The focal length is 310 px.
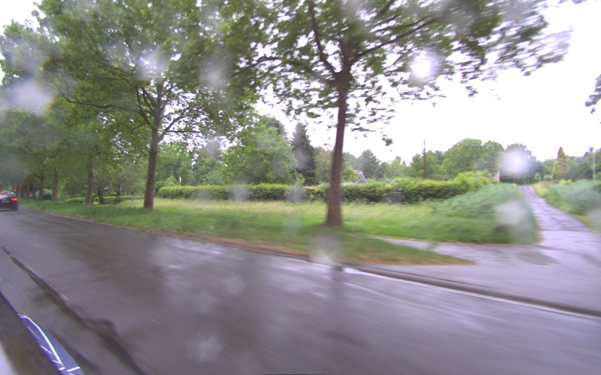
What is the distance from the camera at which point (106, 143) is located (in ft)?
75.5

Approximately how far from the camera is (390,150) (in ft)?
43.0

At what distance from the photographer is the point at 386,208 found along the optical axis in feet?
85.0

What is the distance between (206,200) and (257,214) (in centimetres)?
1762

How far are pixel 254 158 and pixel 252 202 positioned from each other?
8.94 meters

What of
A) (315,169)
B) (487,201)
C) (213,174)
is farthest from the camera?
(213,174)

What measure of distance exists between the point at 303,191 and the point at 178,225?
20.0m

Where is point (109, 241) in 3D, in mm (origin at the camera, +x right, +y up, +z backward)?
(-5982, -1709, -10010)

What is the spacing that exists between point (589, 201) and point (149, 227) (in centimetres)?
2724

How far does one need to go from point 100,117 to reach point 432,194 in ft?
81.6

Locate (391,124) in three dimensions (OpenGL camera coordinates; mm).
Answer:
(3915, 2456, -12781)

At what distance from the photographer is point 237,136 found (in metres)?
22.6

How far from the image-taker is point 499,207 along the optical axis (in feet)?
55.1

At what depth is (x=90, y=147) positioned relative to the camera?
82.5 ft

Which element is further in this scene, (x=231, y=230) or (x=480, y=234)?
(x=480, y=234)

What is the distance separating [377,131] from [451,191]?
12.2m

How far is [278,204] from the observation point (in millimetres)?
29072

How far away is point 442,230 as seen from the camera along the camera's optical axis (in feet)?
48.2

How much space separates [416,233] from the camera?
14.8 metres

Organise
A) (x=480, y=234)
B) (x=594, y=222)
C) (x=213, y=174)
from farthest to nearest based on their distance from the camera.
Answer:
(x=213, y=174) → (x=594, y=222) → (x=480, y=234)

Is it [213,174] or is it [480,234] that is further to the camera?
[213,174]

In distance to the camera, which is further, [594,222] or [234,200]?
[234,200]

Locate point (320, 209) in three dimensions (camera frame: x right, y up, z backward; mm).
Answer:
(1966, -1844, -25132)
